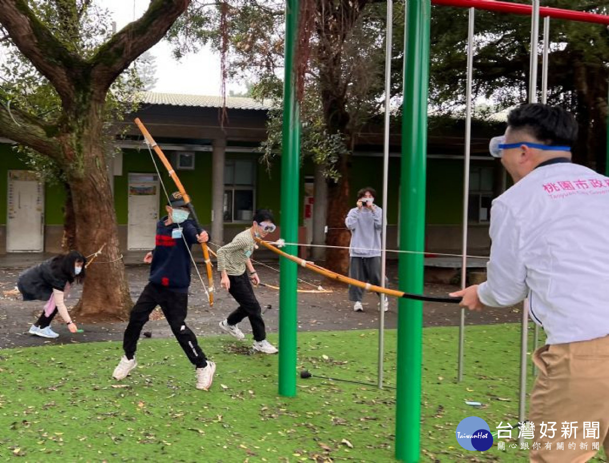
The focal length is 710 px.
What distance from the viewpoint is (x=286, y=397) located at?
554 centimetres

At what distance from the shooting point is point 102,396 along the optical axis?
5391mm

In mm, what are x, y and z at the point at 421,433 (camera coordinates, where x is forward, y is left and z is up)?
(4801, -794, -1368)

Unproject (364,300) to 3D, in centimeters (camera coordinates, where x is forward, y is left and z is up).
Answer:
(1128, -95, -109)

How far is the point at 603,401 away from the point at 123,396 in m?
3.86

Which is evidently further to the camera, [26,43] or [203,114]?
[203,114]

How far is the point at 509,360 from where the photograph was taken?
7.32 m

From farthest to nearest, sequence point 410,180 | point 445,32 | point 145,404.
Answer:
point 445,32 > point 145,404 > point 410,180

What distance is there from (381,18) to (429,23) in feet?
26.5

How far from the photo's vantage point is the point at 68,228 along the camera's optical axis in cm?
1346

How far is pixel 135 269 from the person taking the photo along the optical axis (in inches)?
625

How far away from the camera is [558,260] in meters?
2.50

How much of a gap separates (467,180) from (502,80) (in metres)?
9.34

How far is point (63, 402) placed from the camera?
206 inches

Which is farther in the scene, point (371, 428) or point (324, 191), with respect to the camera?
point (324, 191)

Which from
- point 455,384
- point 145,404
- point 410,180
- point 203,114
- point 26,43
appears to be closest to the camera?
point 410,180

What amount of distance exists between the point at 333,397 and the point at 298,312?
4587 mm

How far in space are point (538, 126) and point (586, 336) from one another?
82cm

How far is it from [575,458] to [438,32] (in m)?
9.92

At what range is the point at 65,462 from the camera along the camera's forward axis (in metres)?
4.08

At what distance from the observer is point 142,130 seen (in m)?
6.60

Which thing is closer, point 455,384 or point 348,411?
point 348,411

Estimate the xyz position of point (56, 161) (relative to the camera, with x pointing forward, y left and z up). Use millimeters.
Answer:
(8633, 3015, 849)
